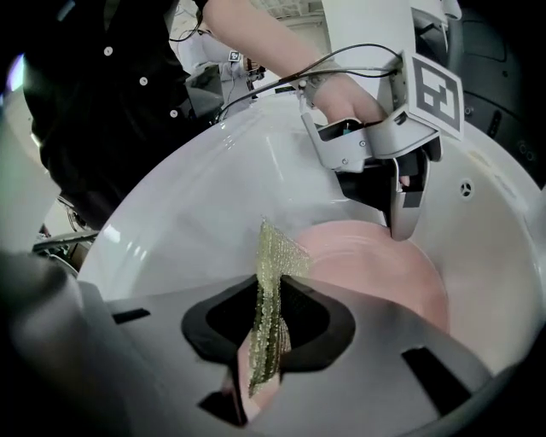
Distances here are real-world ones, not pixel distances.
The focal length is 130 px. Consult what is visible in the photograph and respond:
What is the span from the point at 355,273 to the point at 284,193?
166mm

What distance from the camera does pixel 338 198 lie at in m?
0.210

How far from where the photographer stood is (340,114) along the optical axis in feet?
0.323

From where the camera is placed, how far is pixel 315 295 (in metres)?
0.066

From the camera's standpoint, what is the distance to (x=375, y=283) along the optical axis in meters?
0.139

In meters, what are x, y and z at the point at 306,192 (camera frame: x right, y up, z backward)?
(0.060, 0.036, -0.217)

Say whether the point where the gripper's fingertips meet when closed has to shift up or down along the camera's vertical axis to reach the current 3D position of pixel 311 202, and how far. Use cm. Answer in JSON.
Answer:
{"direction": "up", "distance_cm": 7.1}

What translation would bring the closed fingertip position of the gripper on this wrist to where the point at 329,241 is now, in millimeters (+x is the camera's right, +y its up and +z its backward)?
(85, 14, -56)

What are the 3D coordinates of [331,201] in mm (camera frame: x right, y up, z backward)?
(104, 19, -213)

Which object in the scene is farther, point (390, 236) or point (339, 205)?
point (339, 205)

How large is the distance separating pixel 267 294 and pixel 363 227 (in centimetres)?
15.1

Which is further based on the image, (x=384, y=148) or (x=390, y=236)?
(x=390, y=236)

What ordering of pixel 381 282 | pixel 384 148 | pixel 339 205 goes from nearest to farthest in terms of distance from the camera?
1. pixel 384 148
2. pixel 381 282
3. pixel 339 205

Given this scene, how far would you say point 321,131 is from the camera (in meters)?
0.105

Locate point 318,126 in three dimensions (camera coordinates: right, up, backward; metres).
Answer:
(0.045, 0.084, -0.107)

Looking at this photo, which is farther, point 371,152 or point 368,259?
point 368,259

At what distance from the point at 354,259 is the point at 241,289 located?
160mm

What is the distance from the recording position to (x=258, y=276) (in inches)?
3.84

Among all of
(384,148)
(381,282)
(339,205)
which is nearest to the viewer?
(384,148)

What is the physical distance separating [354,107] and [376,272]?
0.676 ft

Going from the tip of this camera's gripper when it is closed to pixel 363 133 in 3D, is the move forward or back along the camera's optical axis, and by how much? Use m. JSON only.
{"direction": "back", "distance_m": 0.021}

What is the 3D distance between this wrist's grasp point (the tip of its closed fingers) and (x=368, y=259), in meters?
0.152

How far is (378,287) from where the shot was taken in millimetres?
136

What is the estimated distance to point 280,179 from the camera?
21.4cm

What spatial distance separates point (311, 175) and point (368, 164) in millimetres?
98

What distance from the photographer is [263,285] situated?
94 millimetres

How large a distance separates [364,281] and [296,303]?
140 millimetres
